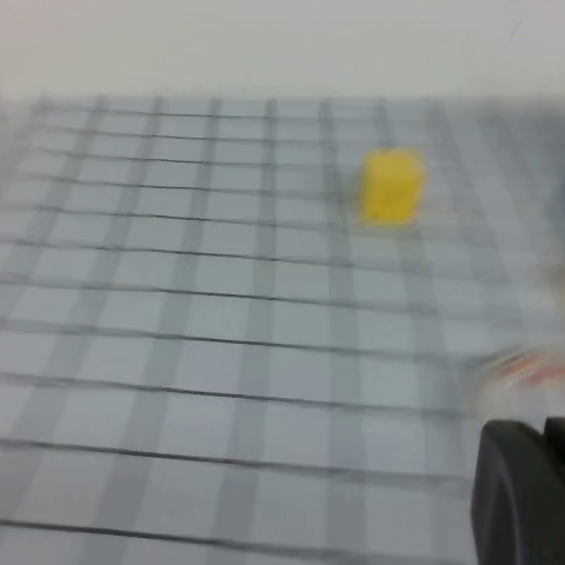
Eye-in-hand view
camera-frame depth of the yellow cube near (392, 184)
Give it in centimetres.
~47.3 cm
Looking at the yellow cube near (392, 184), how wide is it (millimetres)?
~42 mm
